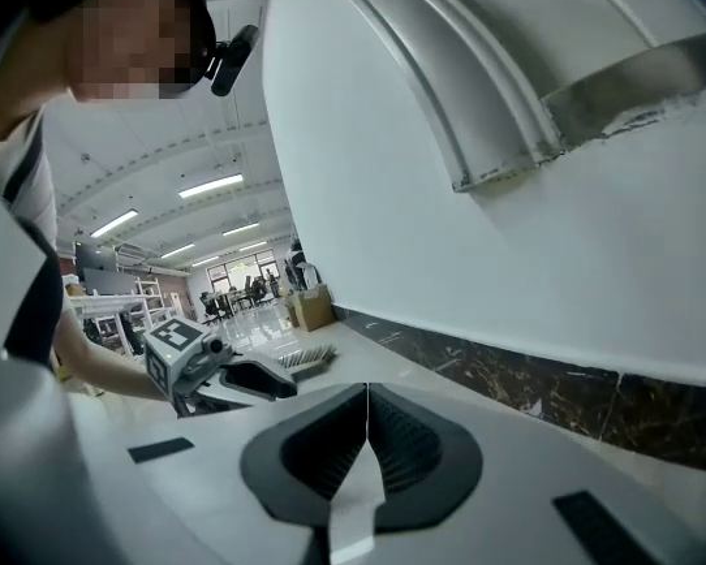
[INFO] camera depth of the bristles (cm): 62.3
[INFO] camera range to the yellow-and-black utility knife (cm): Not found
